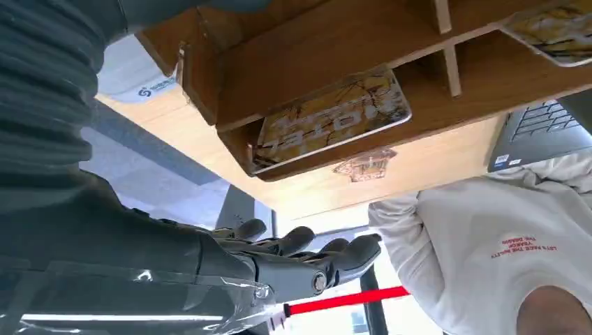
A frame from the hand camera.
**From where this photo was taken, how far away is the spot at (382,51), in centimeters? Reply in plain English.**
11.5 centimetres.

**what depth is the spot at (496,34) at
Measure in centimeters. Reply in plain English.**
Close to 12.9 centimetres.

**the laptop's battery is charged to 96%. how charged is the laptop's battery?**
96%

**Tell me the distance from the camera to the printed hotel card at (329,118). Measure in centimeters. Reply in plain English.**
10.5 centimetres or so.

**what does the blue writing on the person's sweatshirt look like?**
the writing is red, not blue

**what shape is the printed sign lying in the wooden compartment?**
rectangular with rounded corners

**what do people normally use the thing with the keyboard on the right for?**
typing and computer work

